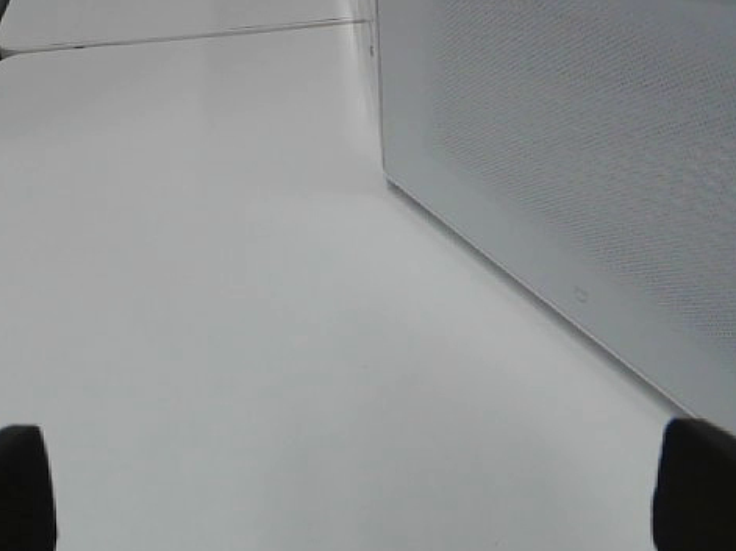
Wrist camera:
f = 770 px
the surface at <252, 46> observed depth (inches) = 26.5
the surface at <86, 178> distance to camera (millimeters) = 571
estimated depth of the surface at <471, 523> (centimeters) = 37.4
